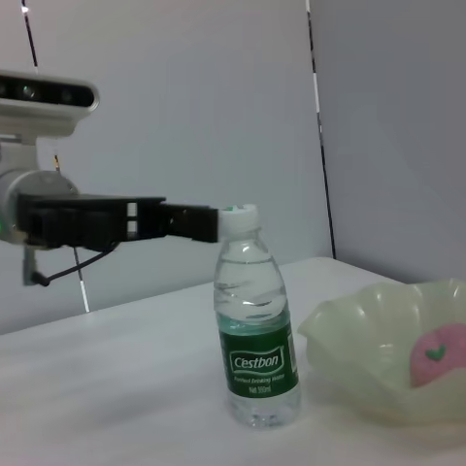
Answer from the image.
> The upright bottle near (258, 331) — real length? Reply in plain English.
It measures roughly 18 cm.
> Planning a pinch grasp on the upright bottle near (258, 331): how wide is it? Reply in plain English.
Around 6 cm, I'd say.
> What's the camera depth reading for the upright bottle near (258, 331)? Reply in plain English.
46 cm from the camera.
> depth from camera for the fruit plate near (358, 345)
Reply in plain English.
It's 55 cm away.
